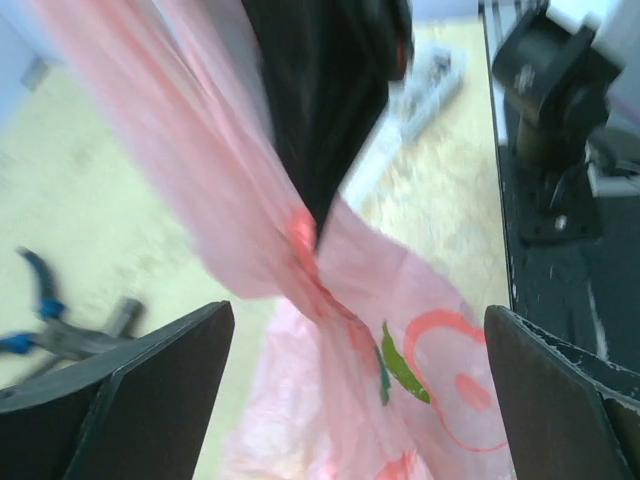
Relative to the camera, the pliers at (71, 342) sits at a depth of 15 in.
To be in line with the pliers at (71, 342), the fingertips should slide 11 in left.
